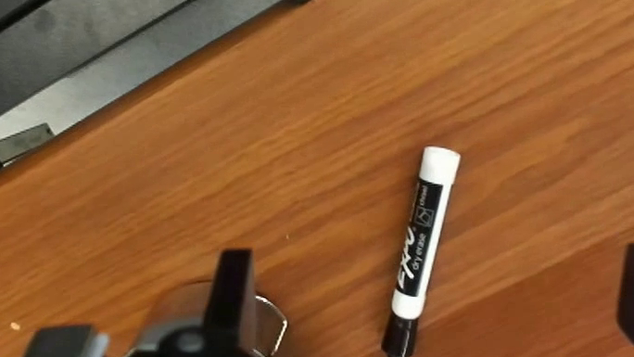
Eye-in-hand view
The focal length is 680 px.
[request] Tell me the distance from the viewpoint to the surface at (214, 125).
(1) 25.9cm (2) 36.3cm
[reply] (2)
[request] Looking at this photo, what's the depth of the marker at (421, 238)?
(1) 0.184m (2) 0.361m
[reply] (2)
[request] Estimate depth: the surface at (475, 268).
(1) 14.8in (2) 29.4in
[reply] (1)
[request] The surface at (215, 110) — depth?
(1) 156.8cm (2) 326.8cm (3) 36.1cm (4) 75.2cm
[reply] (3)
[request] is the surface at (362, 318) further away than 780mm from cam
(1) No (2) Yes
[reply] (1)
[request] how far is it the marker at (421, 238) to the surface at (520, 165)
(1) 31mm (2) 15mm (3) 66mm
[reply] (3)
